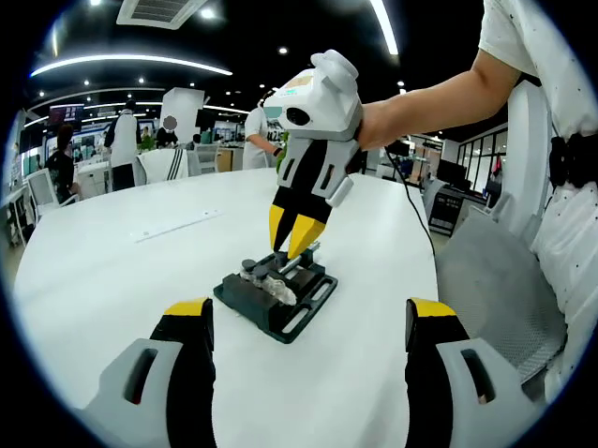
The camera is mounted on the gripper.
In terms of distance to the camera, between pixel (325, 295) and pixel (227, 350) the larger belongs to pixel (325, 295).
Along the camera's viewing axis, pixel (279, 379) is 16 centimetres out.
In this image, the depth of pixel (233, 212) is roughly 58 centimetres.
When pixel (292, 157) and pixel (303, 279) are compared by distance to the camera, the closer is pixel (292, 157).
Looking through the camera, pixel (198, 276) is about 29 centimetres away.
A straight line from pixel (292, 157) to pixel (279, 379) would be 24 centimetres long.
